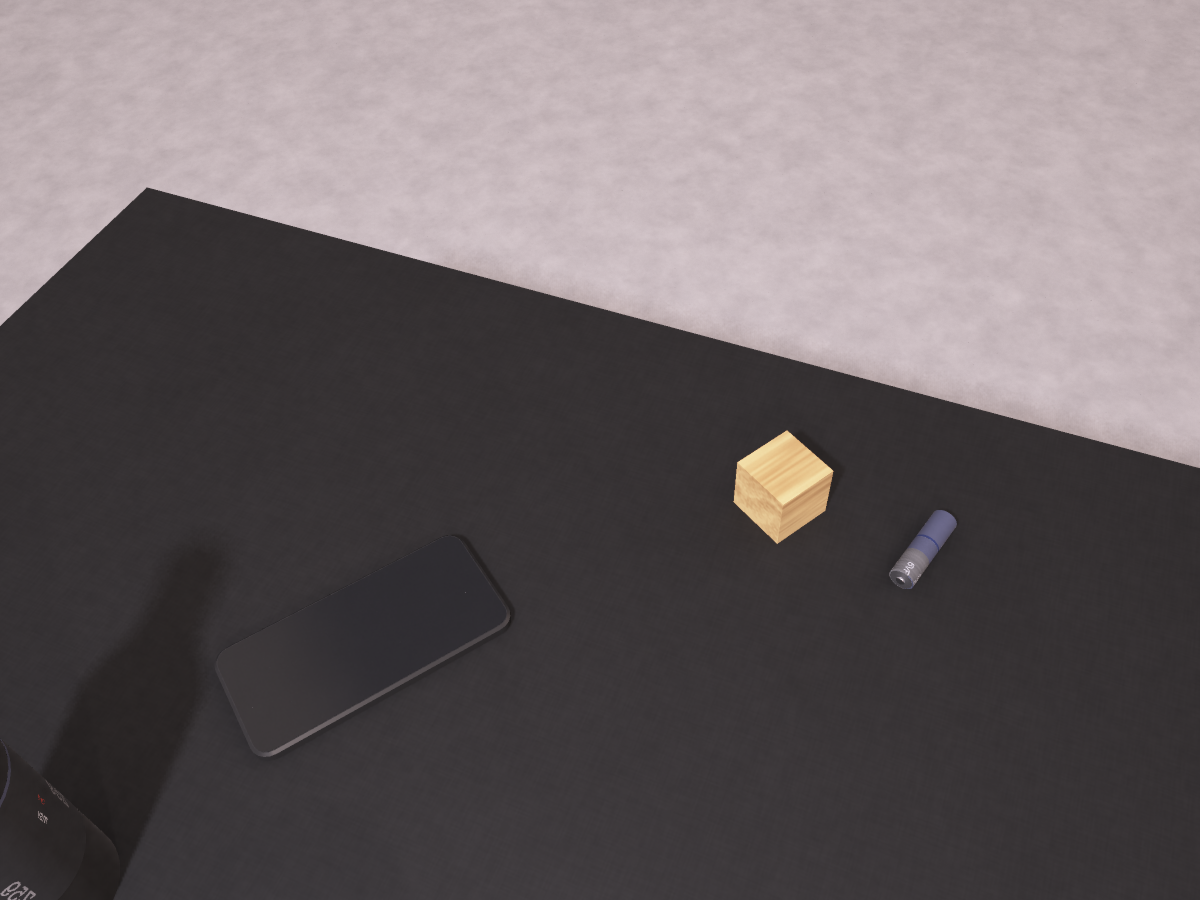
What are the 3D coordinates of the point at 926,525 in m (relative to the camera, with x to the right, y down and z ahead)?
(0.180, 0.042, 0.605)

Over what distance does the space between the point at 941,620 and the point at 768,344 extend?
4.753 feet

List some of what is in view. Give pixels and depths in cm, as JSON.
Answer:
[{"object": "battery", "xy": [923, 549], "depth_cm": 59.2}]

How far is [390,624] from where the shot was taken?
58.3cm

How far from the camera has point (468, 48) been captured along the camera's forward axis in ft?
8.728

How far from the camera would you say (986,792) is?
522 millimetres

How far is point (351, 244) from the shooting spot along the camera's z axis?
792 millimetres

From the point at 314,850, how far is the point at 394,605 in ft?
0.427

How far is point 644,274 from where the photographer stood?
6.979 feet

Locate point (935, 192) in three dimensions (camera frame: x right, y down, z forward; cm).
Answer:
(68.8, -52.8, 224.9)

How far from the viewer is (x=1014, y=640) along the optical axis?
57.2cm

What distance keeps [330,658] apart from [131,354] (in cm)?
29.0

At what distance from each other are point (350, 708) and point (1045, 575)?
0.375 meters

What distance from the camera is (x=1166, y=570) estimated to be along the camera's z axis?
0.594m

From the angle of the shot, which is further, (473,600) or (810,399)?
(810,399)

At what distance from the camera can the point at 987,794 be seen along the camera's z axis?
20.51 inches

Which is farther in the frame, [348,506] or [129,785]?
[348,506]

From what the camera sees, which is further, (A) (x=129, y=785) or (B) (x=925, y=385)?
(B) (x=925, y=385)
